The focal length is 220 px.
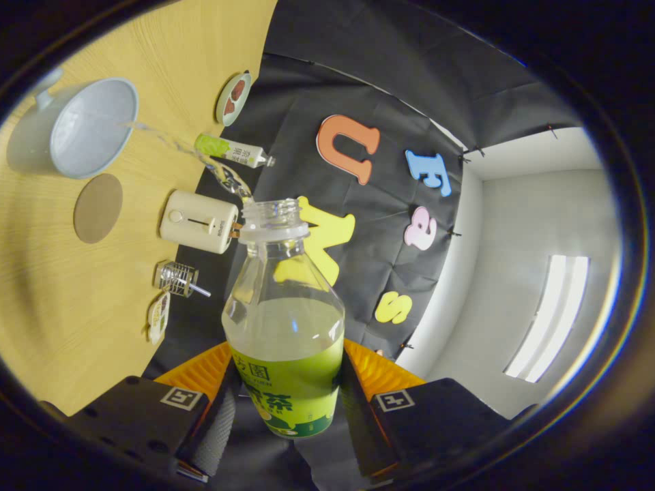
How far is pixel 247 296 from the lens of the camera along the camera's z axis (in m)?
0.096

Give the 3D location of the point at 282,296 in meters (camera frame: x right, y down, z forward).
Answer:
(-0.020, 0.027, 0.096)

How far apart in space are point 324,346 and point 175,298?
0.809 metres

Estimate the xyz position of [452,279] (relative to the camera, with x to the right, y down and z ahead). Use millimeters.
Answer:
(1014, 297, 1543)

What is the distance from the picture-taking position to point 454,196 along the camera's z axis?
1.234 metres

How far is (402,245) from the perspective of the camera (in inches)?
42.31

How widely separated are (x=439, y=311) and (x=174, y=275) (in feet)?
5.798

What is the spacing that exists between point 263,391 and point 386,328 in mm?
1171

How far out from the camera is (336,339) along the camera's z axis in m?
0.101

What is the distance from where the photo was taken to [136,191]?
268 mm

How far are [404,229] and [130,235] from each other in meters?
1.096

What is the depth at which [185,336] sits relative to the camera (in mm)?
687

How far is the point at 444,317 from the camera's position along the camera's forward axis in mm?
1607

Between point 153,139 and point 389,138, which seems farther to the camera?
point 389,138

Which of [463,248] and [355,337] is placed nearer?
[355,337]

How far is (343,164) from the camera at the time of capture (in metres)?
0.841

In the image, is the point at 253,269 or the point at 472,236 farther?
the point at 472,236
